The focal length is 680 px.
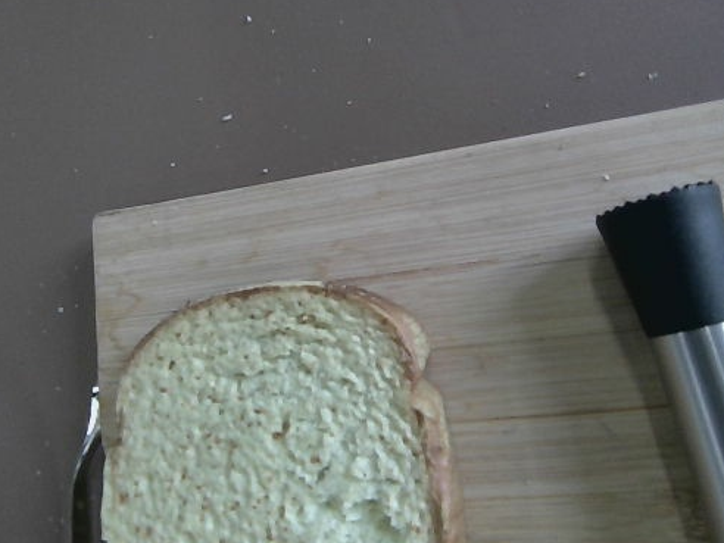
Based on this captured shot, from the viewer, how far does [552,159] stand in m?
0.21

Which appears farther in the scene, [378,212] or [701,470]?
[378,212]

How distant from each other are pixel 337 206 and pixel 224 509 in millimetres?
101

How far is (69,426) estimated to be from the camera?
0.27 m

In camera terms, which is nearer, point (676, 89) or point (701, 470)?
point (701, 470)

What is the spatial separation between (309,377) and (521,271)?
72 mm

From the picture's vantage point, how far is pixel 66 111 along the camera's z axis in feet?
0.94

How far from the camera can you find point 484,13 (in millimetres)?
239

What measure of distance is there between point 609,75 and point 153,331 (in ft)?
0.56

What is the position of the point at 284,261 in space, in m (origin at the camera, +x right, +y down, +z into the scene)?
(-0.026, -0.004, 0.232)

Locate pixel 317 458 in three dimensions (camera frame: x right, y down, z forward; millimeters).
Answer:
(-13, 55, 202)

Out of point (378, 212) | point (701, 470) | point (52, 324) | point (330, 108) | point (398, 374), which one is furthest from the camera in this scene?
point (52, 324)

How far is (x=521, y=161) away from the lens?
8.37 inches

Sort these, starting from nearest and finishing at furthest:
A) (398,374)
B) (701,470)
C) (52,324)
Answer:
(701,470), (398,374), (52,324)

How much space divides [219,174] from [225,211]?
0.092 feet

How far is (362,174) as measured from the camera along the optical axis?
22.8 centimetres

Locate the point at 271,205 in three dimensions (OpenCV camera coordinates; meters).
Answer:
(-0.031, -0.023, 0.236)

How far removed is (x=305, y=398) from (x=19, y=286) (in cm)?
15.0

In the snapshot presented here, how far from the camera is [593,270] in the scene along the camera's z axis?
203mm

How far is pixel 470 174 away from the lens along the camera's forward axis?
0.22 m

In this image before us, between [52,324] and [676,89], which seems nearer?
[676,89]

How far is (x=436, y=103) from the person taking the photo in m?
0.24

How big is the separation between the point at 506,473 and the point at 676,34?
151 millimetres
